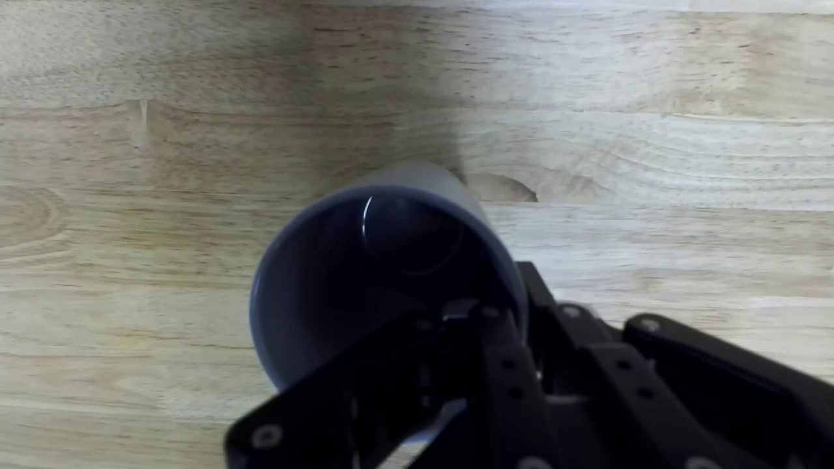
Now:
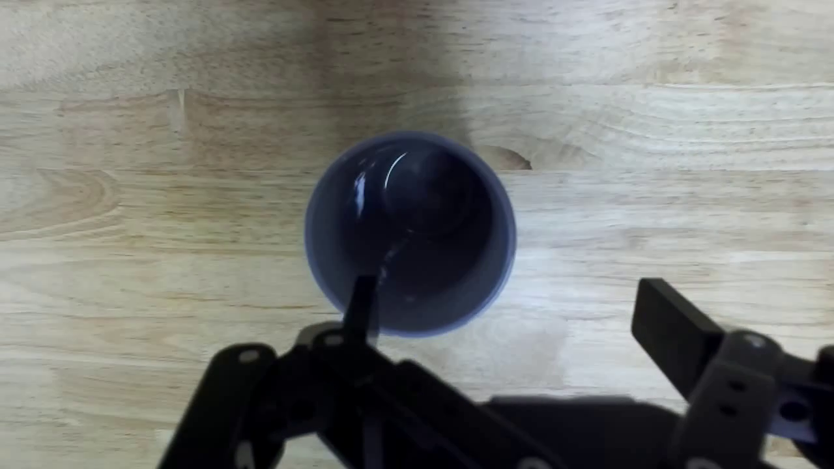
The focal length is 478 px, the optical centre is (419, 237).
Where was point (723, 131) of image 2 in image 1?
[745, 166]
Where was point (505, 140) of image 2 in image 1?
[510, 169]
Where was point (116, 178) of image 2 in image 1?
[64, 198]
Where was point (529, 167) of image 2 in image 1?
[535, 199]
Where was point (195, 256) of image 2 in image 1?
[153, 288]
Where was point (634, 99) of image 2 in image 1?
[651, 129]
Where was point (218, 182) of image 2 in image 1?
[183, 206]
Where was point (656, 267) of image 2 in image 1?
[670, 311]
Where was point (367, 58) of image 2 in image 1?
[358, 73]
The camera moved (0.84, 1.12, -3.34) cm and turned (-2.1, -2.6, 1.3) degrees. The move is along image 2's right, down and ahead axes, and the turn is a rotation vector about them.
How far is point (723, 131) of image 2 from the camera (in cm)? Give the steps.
Match in image 1: (745, 166)
Lens distortion: small
Without the rotation = (745, 166) rotated by (2.1, 2.6, -1.3) degrees = (778, 137)
Parallax in x = 778 - 723 = 55 px
Pixels from centre = 778 - 419 = 359 px
Depth = (focal length * move right - pixels from centre * move ahead) / parallax = (478 * 0.84 - 359 * (-3.34)) / 55 = (401.52 - (-1199.06)) / 55 = 1600.58 / 55 = 29.1 cm
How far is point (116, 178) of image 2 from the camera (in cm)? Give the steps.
Match in image 1: (64, 198)
Lens distortion: small
Without the rotation = (64, 198) rotated by (2.1, 2.6, -1.3) degrees = (95, 189)
Parallax in x = 95 - 116 = -21 px
Pixels from centre = 95 - 419 = -324 px
Depth = (focal length * move right - pixels from centre * move ahead) / parallax = (478 * 0.84 - (-324) * (-3.34)) / (-21) = (401.52 - 1082.16) / (-21) = -680.64 / (-21) = 32.4 cm
